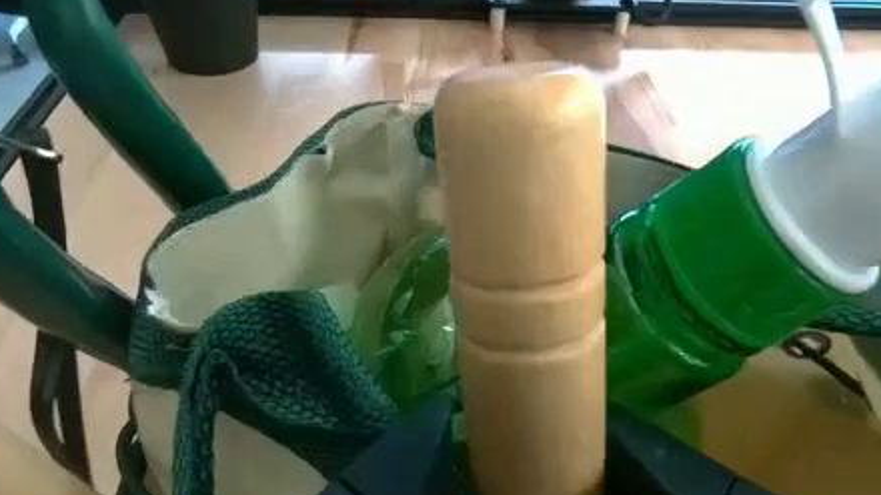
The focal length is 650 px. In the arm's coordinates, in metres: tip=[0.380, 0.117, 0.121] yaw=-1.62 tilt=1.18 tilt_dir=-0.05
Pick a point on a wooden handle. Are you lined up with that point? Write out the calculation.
Wooden handle: pixel (519, 117)
Going straight down, the gripper lands at: (526, 419)
Gap right in the picture ≈ -0.005 m
Gap up in the picture ≈ -0.007 m (measured parallel to the ground, though from here the point appears above the landing spot)
Picture right, in the arm's axes = (cos(yaw), sin(yaw)) = (cos(-1.62), sin(-1.62)) = (-0.049, -0.999)
Picture up, in the arm's axes = (-sin(yaw), cos(yaw)) = (0.999, -0.049)
Move = gap right × picture right + gap up × picture up = -0.005 × (-0.049, -0.999) + (-0.007) × (0.999, -0.049) = (-0.007, 0.005) m
New position = tip + move = (0.380, 0.117) + (-0.007, 0.005) = (0.373, 0.122) m
Length of the move = √((-0.007)² + 0.005²) = 0.009 m
Lined up (within 0.02 m)? 0.009 < 0.02, so yes
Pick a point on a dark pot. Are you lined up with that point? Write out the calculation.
Dark pot: pixel (203, 13)
Going straight down, the gripper lands at: (526, 419)
Gap right in the picture ≈ -0.183 m
Gap up in the picture ≈ 0.375 m
Picture right, in the arm's axes = (cos(yaw), sin(yaw)) = (cos(-1.62), sin(-1.62)) = (-0.049, -0.999)
Picture up, in the arm's axes = (-sin(yaw), cos(yaw)) = (0.999, -0.049)
Move = gap right × picture right + gap up × picture up = -0.183 × (-0.049, -0.999) + 0.375 × (0.999, -0.049) = (0.384, 0.164) m
New position = tip + move = (0.380, 0.117) + (0.384, 0.164) = (0.764, 0.281) m
Length of the move = √(0.384² + 0.164²) = 0.418 m
Lined up (within 0.02 m)? 0.418 ≥ 0.02, so no
